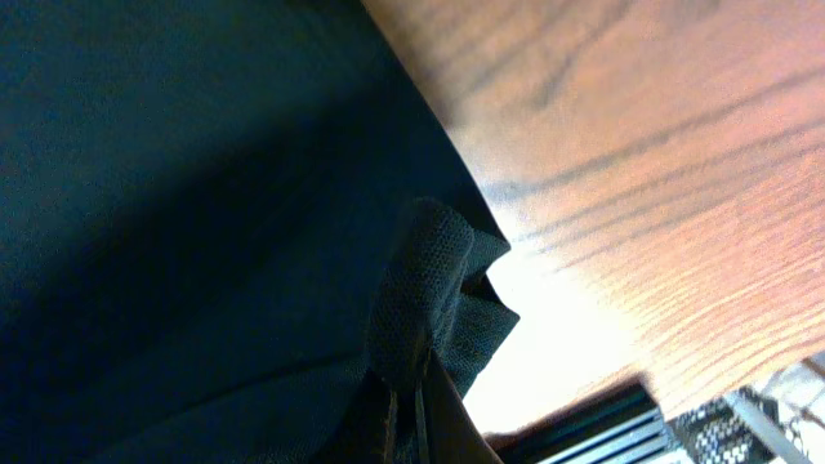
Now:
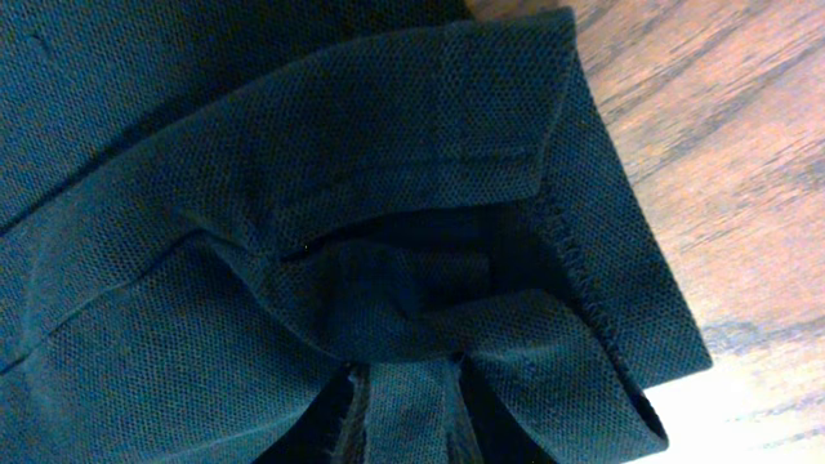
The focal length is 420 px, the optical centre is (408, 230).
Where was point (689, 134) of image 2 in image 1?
[475, 80]
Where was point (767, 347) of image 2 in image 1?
[525, 199]
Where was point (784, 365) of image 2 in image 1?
[534, 209]
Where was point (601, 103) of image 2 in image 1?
[431, 61]
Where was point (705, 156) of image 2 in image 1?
[484, 92]
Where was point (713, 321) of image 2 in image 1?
[496, 184]
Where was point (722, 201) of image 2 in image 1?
[495, 116]
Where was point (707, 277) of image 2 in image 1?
[491, 158]
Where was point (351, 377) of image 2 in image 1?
on the gripper
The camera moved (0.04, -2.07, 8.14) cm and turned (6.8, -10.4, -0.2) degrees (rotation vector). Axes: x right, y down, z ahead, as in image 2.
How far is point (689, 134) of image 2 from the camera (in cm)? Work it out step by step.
In image 1: (475, 80)
Lens distortion: small
With the camera's turn undone = (475, 80) rotated by (-6.8, 10.4, 0.2) degrees = (553, 129)
Parallax in x = 553 - 689 = -136 px
Pixels from centre = 553 - 408 = 145 px
Depth = (focal length * move right - pixels from centre * move ahead) / parallax = (420 * 0.04 - 145 * 8.14) / (-136) = (16.8 - 1180.3) / (-136) = -1163.5 / (-136) = 8.6 cm
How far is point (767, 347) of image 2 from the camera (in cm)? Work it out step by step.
In image 1: (525, 199)
Lens distortion: small
With the camera's turn undone = (525, 199) rotated by (-6.8, 10.4, 0.2) degrees = (612, 249)
Parallax in x = 612 - 767 = -155 px
Pixels from centre = 612 - 408 = 204 px
Depth = (focal length * move right - pixels from centre * move ahead) / parallax = (420 * 0.04 - 204 * 8.14) / (-155) = (16.8 - 1660.56) / (-155) = -1643.76 / (-155) = 10.6 cm
